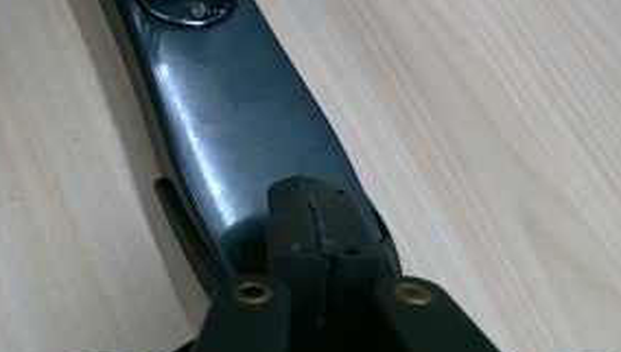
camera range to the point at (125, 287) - 110 mm
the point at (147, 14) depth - 124 mm
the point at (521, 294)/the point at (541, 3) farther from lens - The point at (541, 3)
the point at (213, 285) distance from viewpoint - 104 mm
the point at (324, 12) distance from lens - 170 mm
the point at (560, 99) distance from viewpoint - 203 mm
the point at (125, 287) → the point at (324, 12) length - 115 mm
